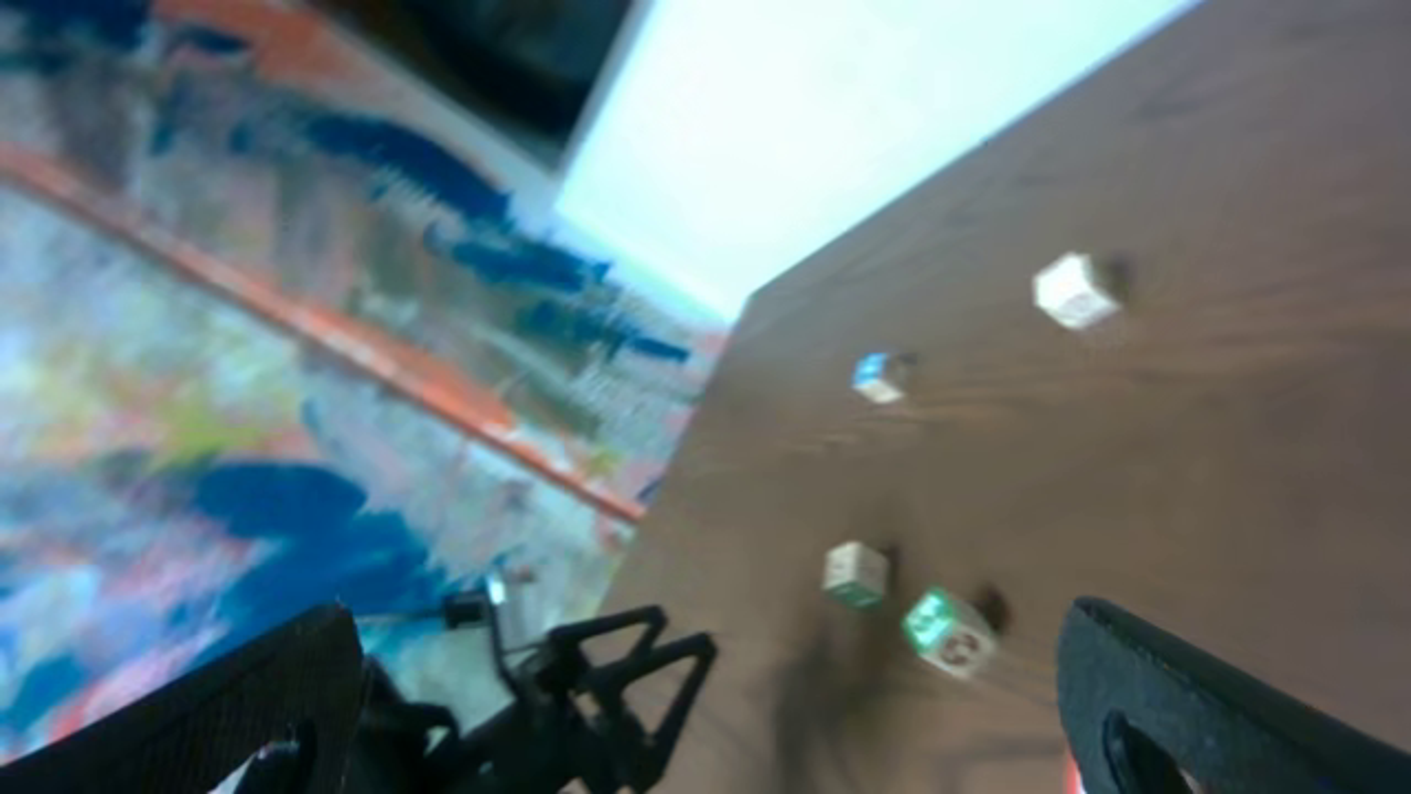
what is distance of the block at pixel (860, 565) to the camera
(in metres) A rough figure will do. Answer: 0.47 metres
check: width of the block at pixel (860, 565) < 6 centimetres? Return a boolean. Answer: True
